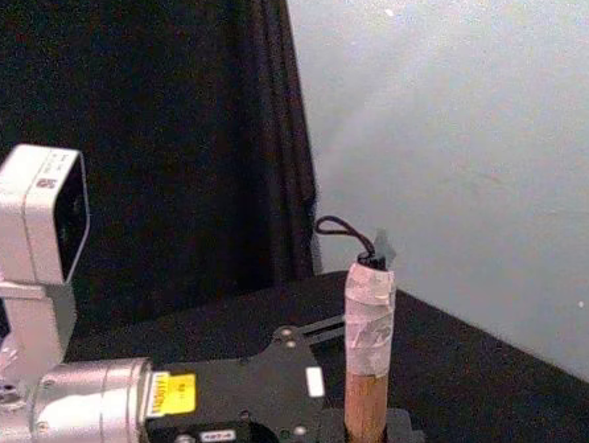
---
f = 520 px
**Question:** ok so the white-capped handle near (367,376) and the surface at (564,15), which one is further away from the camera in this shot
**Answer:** surface at (564,15)

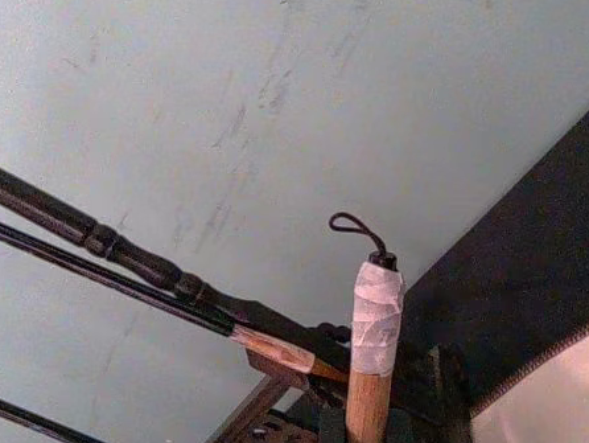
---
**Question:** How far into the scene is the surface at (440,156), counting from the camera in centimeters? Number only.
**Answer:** 35.0

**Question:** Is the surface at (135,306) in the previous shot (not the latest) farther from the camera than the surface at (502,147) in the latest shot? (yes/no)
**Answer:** yes

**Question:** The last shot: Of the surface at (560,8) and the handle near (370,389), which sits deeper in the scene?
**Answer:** surface at (560,8)

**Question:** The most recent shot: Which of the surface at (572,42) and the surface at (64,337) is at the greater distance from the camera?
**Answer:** surface at (64,337)

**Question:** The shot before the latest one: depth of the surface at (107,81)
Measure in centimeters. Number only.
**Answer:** 80.6

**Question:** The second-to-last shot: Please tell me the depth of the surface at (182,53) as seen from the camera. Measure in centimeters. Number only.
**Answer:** 84.7

